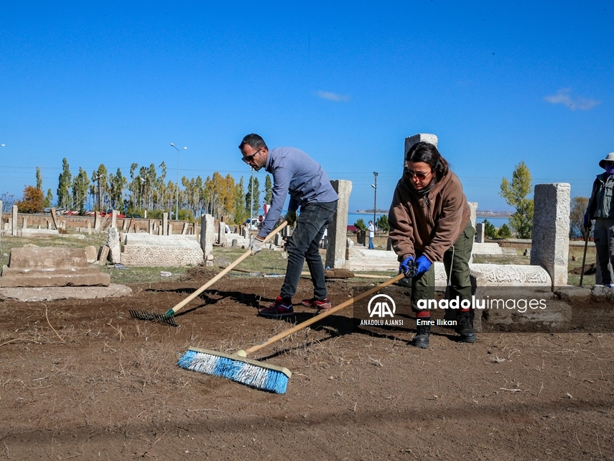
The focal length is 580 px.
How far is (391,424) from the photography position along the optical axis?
10.3ft

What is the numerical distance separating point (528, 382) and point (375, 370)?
969 mm

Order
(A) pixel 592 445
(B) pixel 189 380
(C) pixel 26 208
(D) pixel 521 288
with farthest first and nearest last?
(C) pixel 26 208 > (D) pixel 521 288 > (B) pixel 189 380 > (A) pixel 592 445

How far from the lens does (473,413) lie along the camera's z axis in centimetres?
329

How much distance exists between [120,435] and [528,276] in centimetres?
582

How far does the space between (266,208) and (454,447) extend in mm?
19530

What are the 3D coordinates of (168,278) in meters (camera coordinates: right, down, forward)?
(-2.18, 0.76, 9.09)

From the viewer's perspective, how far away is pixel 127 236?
1198 centimetres

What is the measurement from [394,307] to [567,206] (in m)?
3.12

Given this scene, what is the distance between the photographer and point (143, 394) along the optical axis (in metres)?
3.39

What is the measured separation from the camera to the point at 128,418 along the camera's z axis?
10.3ft

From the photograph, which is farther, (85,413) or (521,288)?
(521,288)

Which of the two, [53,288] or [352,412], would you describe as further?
[53,288]

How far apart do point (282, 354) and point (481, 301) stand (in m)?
2.14

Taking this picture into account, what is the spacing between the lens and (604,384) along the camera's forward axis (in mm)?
3749

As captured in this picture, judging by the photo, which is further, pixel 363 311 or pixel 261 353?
pixel 363 311

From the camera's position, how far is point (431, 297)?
4.60 metres

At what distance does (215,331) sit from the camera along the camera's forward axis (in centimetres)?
490

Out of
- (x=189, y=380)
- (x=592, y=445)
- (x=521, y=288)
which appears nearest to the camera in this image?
(x=592, y=445)

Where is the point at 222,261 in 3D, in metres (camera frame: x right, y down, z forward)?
(-1.71, 0.62, 11.68)

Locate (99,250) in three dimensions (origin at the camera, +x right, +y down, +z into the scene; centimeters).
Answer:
(-431, 42, 1199)

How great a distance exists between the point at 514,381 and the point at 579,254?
1950 centimetres

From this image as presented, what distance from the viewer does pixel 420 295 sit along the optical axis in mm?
4562
